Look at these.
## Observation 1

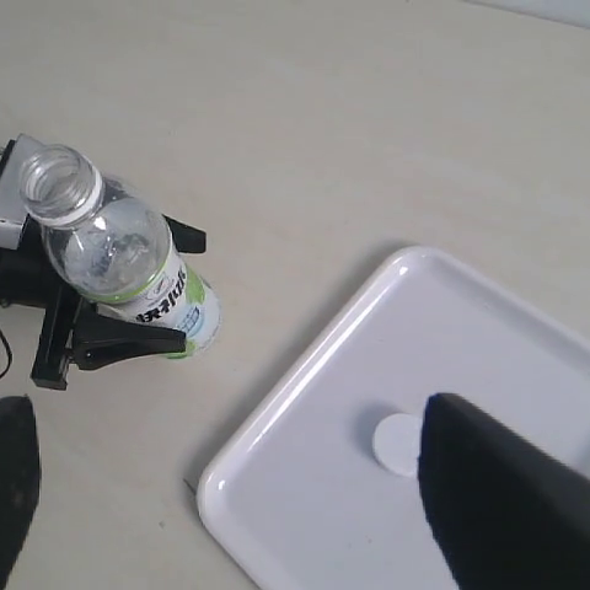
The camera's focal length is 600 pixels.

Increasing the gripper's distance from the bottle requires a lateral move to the right.
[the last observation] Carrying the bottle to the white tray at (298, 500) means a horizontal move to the right in the frame.
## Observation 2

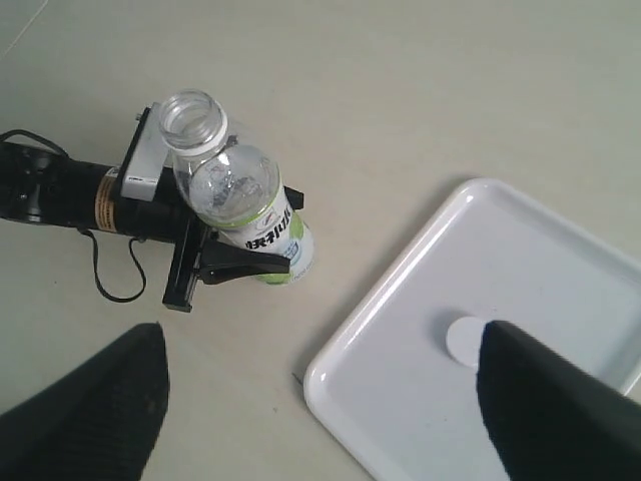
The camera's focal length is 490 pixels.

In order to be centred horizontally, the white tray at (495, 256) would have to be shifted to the left.
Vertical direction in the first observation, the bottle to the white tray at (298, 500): down.
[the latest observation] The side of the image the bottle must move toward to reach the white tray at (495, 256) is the right.
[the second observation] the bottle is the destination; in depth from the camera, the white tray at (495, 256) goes closer
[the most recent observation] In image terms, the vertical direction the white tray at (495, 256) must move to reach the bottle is up.
